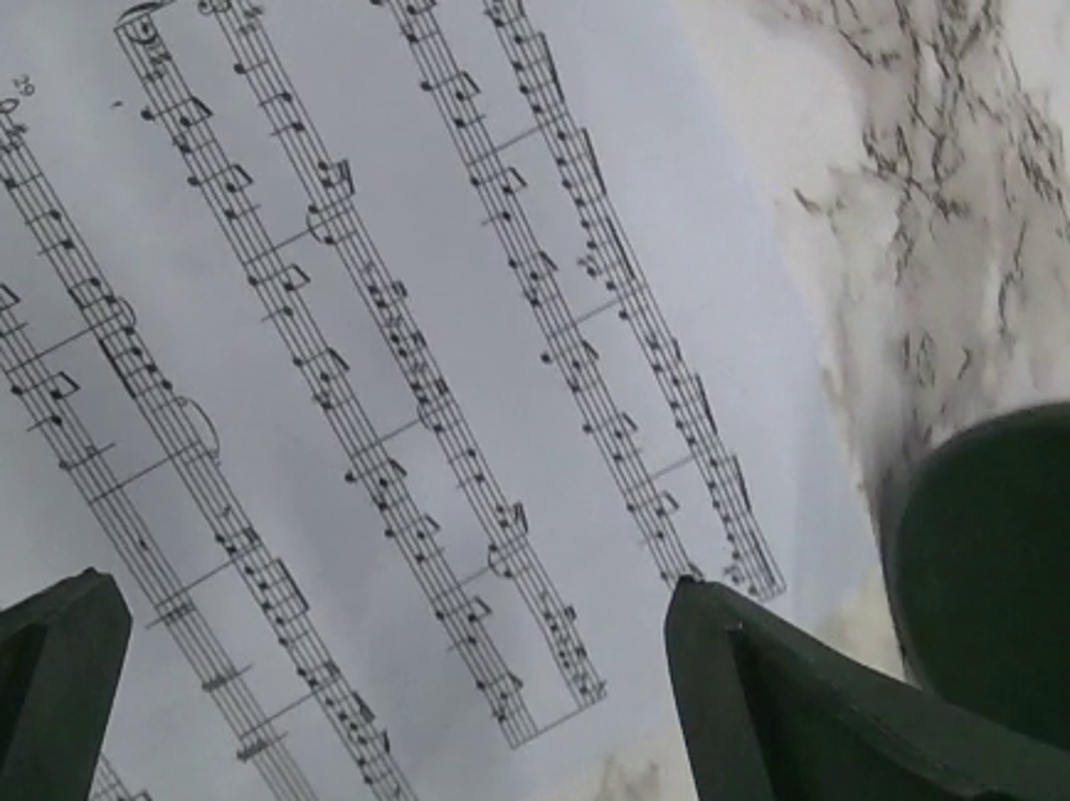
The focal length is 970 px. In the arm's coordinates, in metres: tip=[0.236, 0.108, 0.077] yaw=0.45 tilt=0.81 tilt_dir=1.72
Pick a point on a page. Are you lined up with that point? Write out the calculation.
Page: at (294, 264)
Going straight down, the gripper lands at: (315, 535)
Gap right in the picture ≈ -0.003 m
Gap up in the picture ≈ 0.057 m
Picture right, in the arm's axes = (cos(yaw), sin(yaw)) = (cos(0.45), sin(0.45)) = (0.900, 0.435)
Picture up, in the arm's axes = (-sin(yaw), cos(yaw)) = (-0.435, 0.900)
Move = gap right × picture right + gap up × picture up = -0.003 × (0.900, 0.435) + 0.057 × (-0.435, 0.900) = (-0.027, 0.050) m
Goal = tip + move = (0.236, 0.108) + (-0.027, 0.050) = (0.209, 0.158) m
Length of the move = √((-0.027)² + 0.050²) = 0.057 m
Lined up (within 0.02 m)? 0.057 ≥ 0.02, so no
